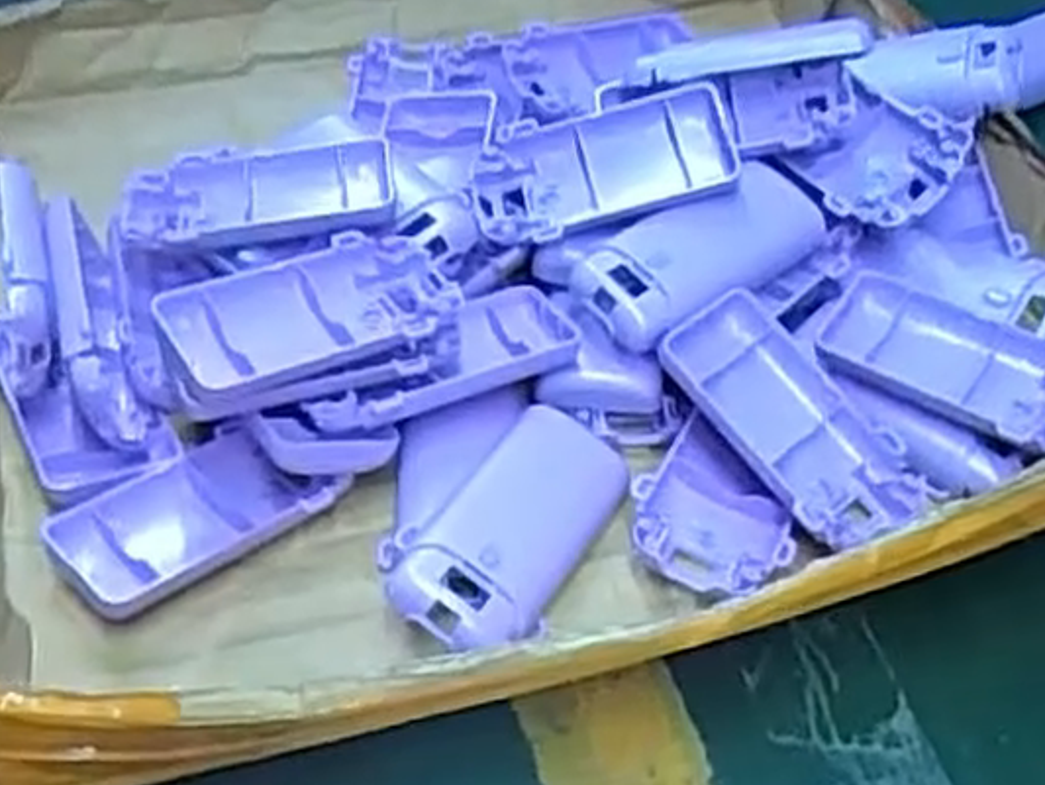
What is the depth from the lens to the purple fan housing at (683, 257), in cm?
47.2
